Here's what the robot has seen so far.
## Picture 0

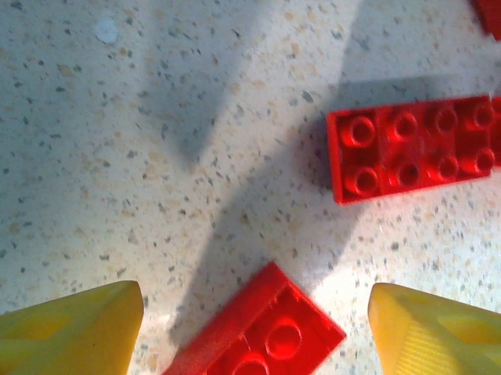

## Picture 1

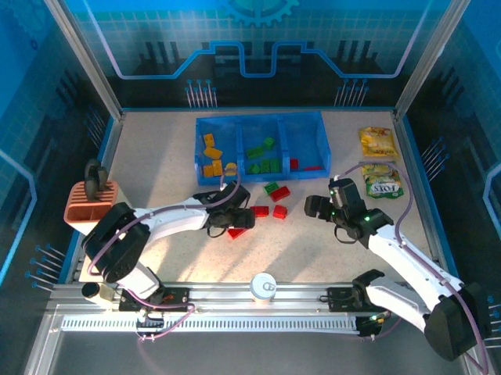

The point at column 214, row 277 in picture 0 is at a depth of 115 millimetres.
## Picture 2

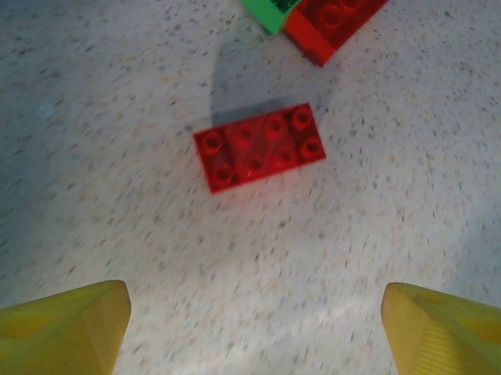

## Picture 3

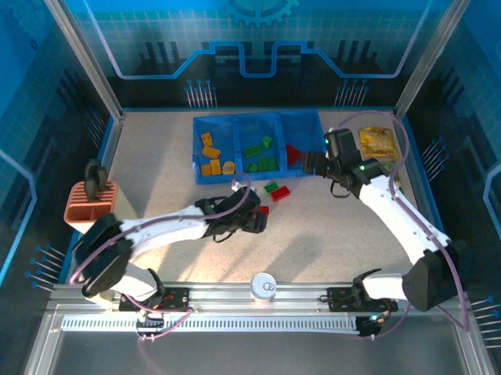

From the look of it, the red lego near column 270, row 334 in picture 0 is 105 millimetres from the camera.
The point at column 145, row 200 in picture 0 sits 107 millimetres from the camera.
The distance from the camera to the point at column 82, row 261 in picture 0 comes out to 105 millimetres.
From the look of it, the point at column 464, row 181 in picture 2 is 196 millimetres from the camera.
